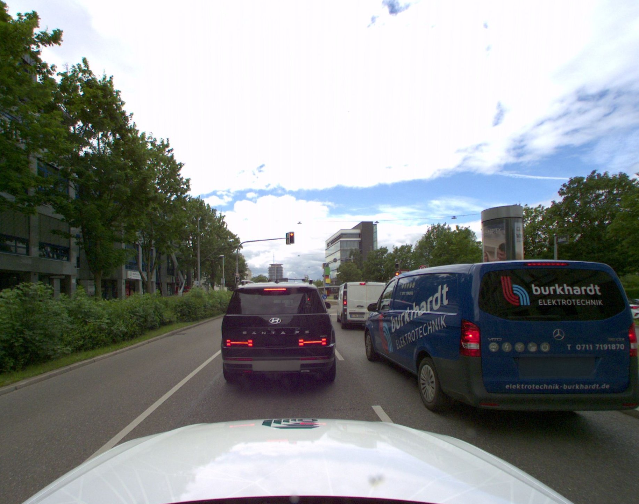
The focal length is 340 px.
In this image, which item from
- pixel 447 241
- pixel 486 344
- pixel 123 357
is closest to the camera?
pixel 486 344

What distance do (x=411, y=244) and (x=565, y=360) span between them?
5950cm

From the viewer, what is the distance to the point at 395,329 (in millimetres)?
5736

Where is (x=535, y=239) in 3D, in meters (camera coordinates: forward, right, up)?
(37.23, 21.70, 1.07)

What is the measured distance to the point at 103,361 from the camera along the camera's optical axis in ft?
25.5

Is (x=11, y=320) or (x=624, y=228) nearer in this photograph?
(x=11, y=320)

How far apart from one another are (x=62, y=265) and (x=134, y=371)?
2058 cm

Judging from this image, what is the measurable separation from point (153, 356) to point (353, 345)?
213 inches

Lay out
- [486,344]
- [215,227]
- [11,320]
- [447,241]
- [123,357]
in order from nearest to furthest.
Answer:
1. [486,344]
2. [11,320]
3. [123,357]
4. [215,227]
5. [447,241]

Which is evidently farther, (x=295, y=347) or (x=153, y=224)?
(x=153, y=224)

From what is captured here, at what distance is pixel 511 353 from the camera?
351 cm

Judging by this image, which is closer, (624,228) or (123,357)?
(123,357)

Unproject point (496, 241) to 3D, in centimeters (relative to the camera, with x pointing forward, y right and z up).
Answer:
(1440, 694, 32)

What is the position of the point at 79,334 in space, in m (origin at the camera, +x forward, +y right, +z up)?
(8.40, -6.51, -2.18)

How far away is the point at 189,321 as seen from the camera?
17.0 m

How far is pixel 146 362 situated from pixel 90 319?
299cm

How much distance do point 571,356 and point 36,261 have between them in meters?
25.2

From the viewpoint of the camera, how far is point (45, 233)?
20.3 meters

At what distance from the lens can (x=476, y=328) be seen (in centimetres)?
356

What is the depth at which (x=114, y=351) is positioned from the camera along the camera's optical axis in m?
8.85

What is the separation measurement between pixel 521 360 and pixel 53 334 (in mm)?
9001

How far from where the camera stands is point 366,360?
292 inches

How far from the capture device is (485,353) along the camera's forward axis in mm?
3521
